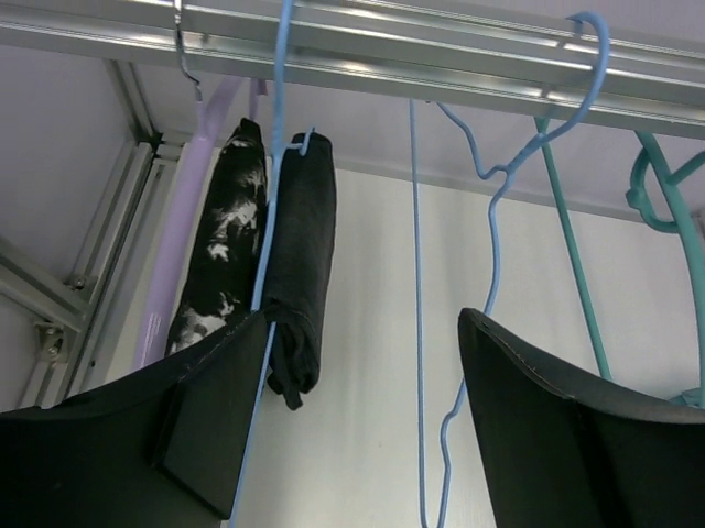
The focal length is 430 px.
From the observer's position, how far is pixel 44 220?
1.628ft

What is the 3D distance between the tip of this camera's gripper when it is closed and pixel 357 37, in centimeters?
11.0

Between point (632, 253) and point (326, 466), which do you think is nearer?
point (326, 466)

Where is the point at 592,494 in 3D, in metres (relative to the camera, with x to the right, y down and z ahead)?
(0.035, 0.035, 0.064)

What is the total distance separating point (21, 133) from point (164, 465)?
19.70 inches

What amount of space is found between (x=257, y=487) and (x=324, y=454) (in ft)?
0.285

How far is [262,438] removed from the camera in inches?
20.89

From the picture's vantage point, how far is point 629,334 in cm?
68.9

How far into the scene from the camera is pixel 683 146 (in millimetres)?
675

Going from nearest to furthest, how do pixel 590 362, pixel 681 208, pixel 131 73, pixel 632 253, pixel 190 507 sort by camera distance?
pixel 190 507
pixel 681 208
pixel 131 73
pixel 590 362
pixel 632 253

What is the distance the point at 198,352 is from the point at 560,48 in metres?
0.179

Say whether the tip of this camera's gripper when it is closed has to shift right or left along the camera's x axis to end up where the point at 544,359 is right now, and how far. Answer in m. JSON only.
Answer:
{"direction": "right", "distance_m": 0.042}

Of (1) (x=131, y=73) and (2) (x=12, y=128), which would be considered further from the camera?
(1) (x=131, y=73)

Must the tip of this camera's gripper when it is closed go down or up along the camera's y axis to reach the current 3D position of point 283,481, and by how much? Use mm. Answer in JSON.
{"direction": "down", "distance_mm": 242}

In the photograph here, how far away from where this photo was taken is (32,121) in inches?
17.50

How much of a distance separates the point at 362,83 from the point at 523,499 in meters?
0.161

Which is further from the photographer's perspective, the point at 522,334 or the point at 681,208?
the point at 522,334

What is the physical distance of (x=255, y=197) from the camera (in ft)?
1.165

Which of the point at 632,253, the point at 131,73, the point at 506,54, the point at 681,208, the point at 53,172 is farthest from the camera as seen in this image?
the point at 632,253

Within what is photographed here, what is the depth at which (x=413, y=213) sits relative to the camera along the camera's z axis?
2.373 feet

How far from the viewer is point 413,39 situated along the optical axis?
0.553ft

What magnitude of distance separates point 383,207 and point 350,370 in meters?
0.278

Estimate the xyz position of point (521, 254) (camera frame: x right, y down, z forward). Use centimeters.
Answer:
(27.5, -1.7, 72.3)

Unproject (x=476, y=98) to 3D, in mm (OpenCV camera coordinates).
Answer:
(52, -73, 189)

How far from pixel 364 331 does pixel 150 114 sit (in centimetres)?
49.0

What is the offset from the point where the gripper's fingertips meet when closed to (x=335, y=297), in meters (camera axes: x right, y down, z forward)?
(-0.034, 0.029, 0.483)

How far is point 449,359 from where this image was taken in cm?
62.0
